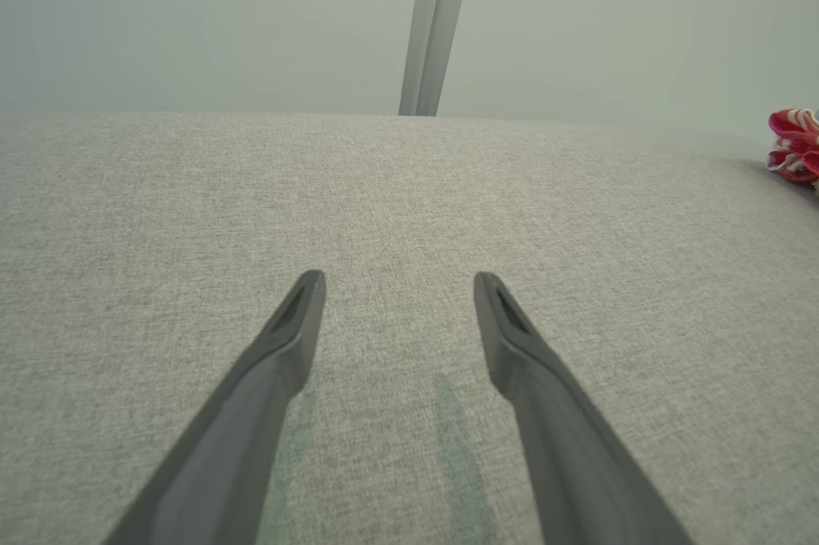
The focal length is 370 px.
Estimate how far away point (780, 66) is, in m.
0.745
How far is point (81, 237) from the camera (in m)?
0.157
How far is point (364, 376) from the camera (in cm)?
12.7
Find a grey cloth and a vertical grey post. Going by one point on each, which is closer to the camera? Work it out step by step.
Grey cloth: pixel (124, 229), depth ≈ 16.3 cm
Vertical grey post: pixel (429, 53), depth ≈ 58.9 cm
Depths: 16.3 < 58.9
Closer to the camera: grey cloth
